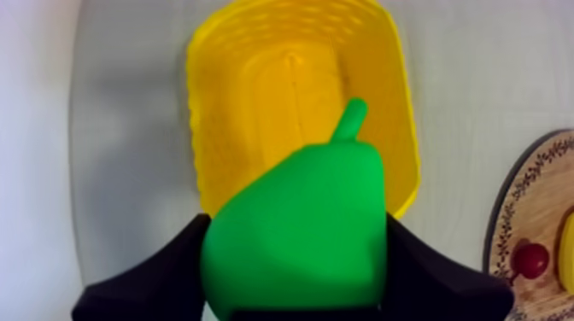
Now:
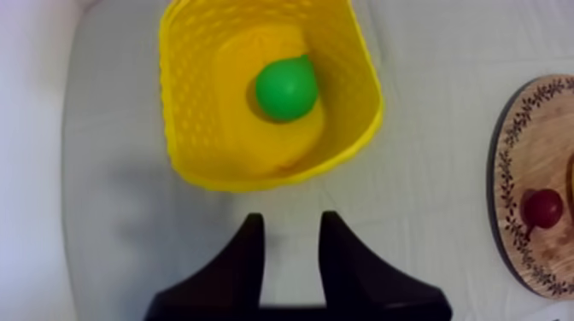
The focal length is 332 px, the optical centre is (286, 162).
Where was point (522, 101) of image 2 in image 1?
[537, 156]
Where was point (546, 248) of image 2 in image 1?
[524, 291]
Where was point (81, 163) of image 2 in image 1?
[87, 165]
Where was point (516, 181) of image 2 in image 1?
[513, 231]
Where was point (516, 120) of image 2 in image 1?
[527, 175]
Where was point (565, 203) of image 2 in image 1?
[551, 254]
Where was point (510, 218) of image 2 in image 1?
[500, 264]
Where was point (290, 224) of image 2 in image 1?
hidden
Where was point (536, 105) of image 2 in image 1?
[548, 161]
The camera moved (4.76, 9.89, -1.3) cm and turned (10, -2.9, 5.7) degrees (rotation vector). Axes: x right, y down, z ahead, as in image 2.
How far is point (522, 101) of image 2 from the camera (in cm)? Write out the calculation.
Match in image 1: (537, 156)
Lens distortion: too large to triangulate
Depth by eye ≈ 35.2 cm
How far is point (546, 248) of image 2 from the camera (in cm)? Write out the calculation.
Match in image 1: (524, 291)
Lens distortion: too large to triangulate
Depth by eye ≈ 32.6 cm
